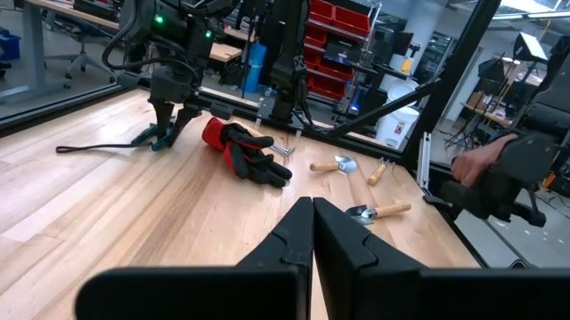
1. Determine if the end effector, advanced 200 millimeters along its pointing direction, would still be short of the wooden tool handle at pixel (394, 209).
yes
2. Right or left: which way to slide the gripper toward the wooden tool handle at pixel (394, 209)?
Should be right.
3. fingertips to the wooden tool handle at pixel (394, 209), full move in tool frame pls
The gripper should go 178 millimeters right, 195 millimeters down and 353 millimeters forward.
